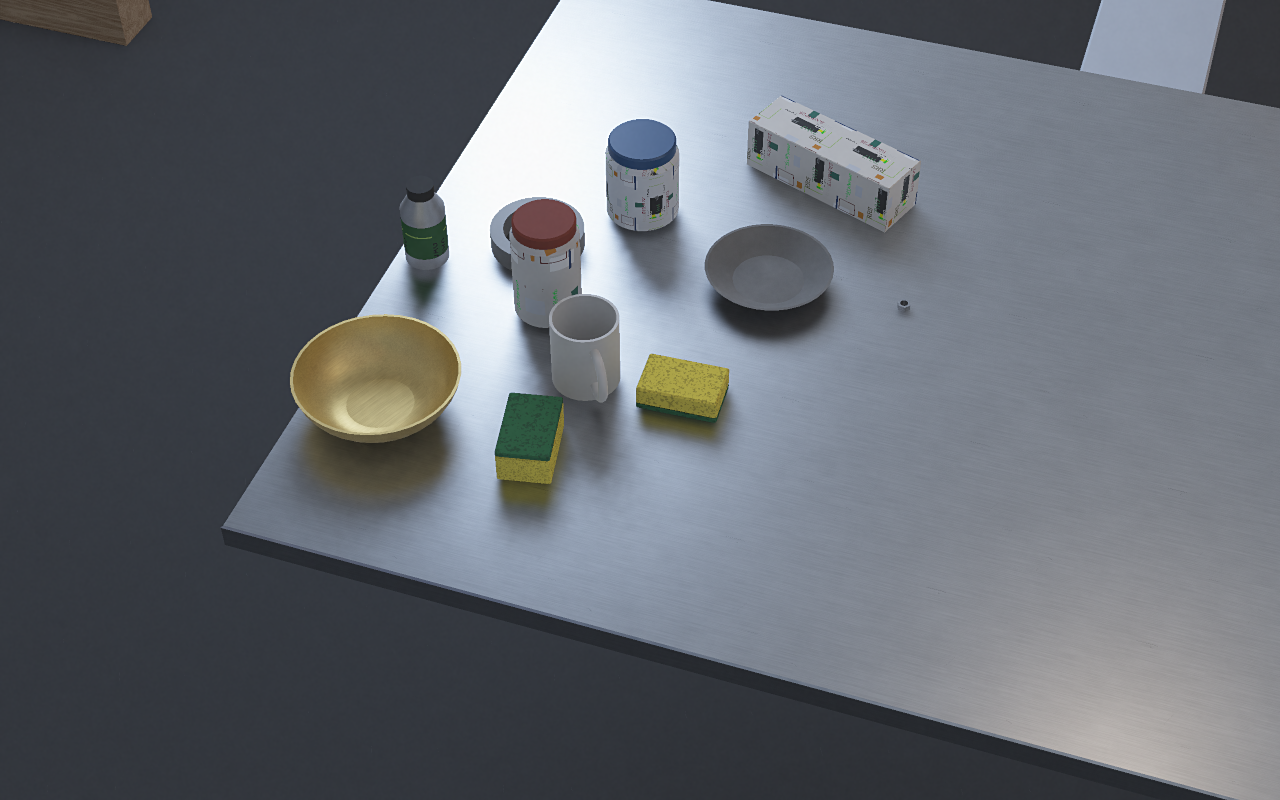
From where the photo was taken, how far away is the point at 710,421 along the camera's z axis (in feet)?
6.52

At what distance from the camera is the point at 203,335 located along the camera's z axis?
11.040ft

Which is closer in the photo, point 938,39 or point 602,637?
point 602,637

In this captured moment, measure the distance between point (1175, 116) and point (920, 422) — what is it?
0.62 metres

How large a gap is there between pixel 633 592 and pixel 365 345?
1.385 ft

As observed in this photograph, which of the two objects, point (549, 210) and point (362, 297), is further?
point (362, 297)

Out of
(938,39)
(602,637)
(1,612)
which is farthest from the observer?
(938,39)

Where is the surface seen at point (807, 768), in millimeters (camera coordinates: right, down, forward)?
(236, 520, 2742)

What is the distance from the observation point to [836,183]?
2.20m

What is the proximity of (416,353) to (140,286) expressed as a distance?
5.150ft

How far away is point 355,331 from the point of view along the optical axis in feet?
6.67

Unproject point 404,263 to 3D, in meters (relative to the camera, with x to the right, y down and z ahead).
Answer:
(-0.262, -0.152, 2.162)

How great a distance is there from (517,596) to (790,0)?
2.49 metres

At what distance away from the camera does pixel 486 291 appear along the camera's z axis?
6.985 ft

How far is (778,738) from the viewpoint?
2.78 metres

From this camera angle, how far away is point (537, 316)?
2.07 meters

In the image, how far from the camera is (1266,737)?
1717 millimetres
